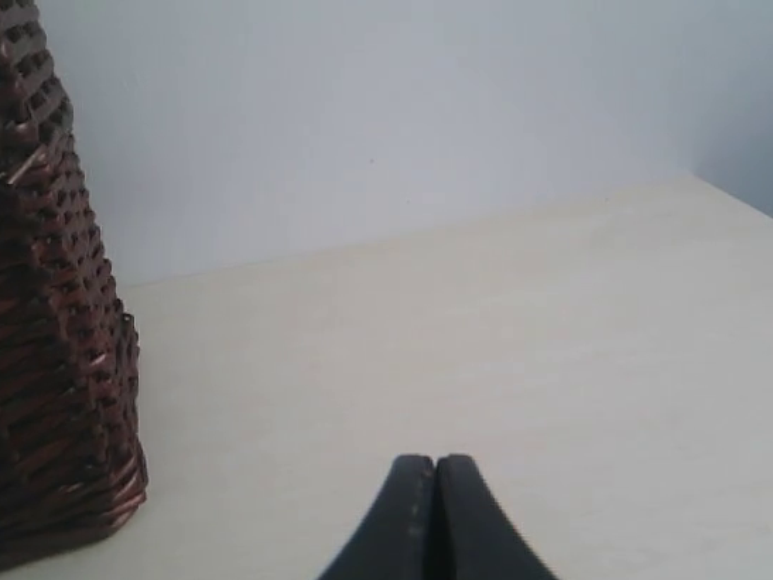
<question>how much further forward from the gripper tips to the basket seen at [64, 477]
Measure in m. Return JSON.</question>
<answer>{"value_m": 0.200}</answer>
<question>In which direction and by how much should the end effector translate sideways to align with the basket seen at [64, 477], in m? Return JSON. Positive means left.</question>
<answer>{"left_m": 0.180}</answer>
